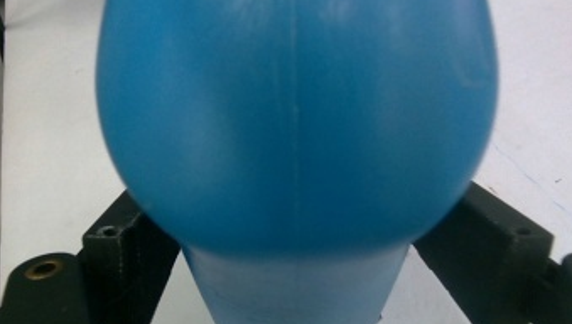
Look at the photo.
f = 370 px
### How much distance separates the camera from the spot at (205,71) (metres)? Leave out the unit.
0.049

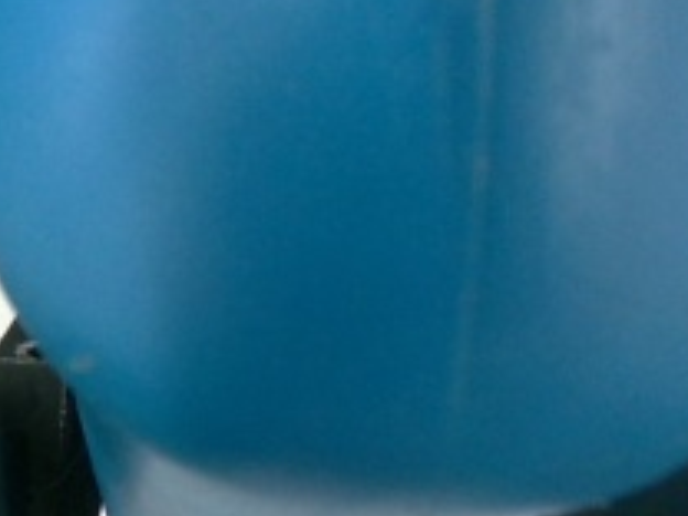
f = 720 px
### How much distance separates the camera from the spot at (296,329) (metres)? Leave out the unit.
0.047

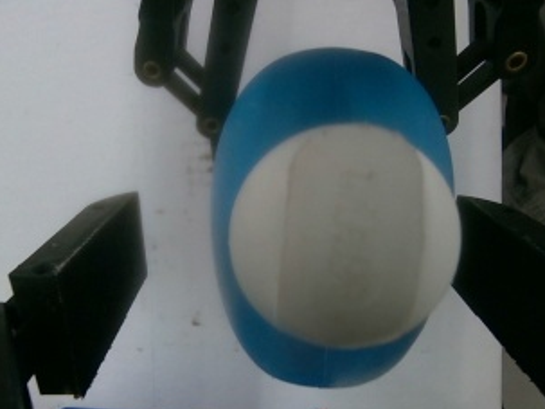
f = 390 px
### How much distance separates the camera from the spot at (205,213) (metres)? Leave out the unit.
0.340

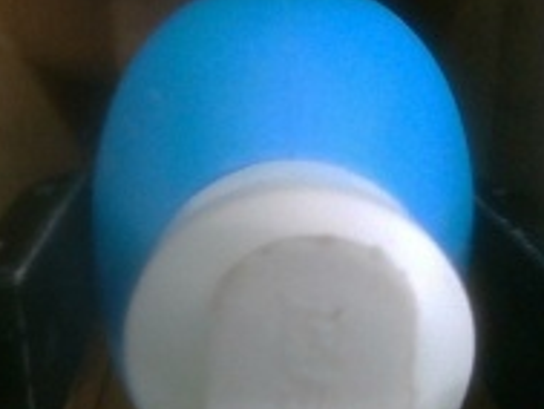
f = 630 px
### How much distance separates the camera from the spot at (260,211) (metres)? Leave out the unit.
0.066

